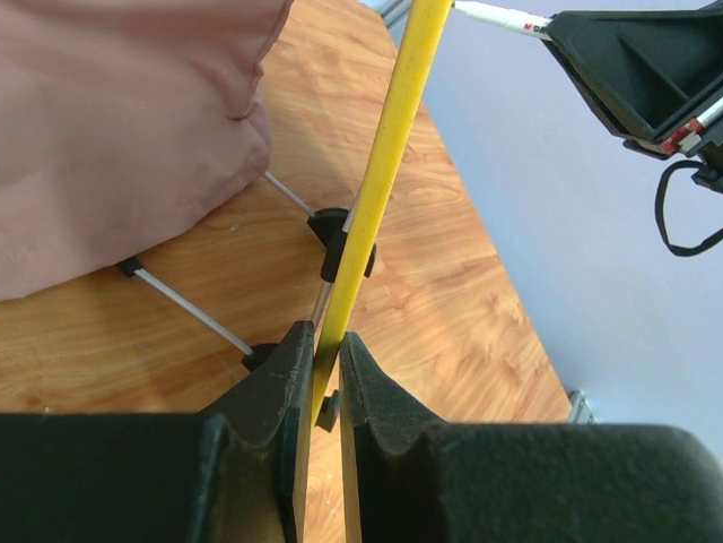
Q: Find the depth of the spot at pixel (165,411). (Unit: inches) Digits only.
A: 10.0
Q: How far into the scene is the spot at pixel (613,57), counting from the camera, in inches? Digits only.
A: 10.3
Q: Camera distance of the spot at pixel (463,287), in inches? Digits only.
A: 24.5
